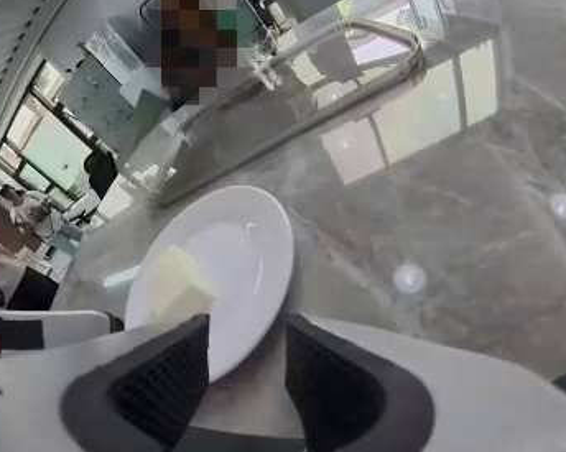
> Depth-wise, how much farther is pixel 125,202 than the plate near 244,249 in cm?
Approx. 21.0 centimeters.
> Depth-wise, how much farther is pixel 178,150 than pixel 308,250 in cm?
Approx. 22.0 centimeters.
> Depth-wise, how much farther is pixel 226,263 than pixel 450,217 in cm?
Approx. 4.8 centimeters.
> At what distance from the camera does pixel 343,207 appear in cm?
Approx. 15.4 centimeters.
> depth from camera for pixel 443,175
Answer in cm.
Approx. 13.0 centimeters.
